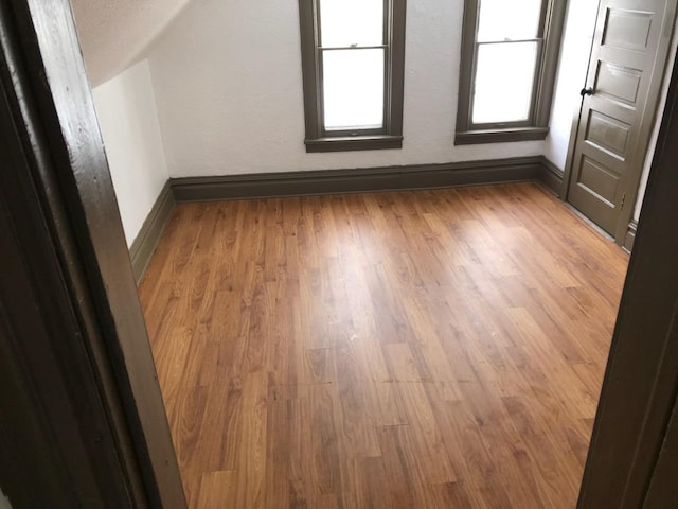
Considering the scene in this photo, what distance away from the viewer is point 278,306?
110 inches

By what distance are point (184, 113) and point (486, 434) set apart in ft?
9.48

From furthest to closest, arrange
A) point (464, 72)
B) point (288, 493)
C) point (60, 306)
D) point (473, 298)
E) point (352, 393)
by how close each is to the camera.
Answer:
point (464, 72)
point (473, 298)
point (352, 393)
point (288, 493)
point (60, 306)

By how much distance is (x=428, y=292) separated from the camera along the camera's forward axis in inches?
114

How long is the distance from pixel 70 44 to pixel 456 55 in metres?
3.58

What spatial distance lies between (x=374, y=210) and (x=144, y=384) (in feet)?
10.4

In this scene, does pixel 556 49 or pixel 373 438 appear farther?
pixel 556 49

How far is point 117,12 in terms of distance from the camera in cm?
180

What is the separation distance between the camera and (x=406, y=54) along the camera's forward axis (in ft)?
12.4

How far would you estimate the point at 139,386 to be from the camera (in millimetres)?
771

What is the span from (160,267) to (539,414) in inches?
85.2

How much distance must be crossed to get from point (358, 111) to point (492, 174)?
1.14 m

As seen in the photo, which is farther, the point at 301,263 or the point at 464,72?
the point at 464,72

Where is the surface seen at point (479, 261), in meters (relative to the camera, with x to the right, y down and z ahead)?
(0.81, 0.04, 3.20)

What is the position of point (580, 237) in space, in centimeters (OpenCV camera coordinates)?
(150, -11, 345)

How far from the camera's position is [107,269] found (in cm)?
68

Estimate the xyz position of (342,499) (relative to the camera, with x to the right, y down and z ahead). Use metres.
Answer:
(0.01, 0.78, 1.77)

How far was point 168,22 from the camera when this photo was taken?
3.18 meters

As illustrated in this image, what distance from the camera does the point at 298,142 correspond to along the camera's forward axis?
13.0 ft

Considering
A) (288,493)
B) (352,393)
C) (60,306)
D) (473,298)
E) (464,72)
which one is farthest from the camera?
(464,72)

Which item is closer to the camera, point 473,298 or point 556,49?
point 473,298

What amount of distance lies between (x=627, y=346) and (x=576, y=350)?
1.74 m

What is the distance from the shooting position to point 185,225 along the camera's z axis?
372 centimetres
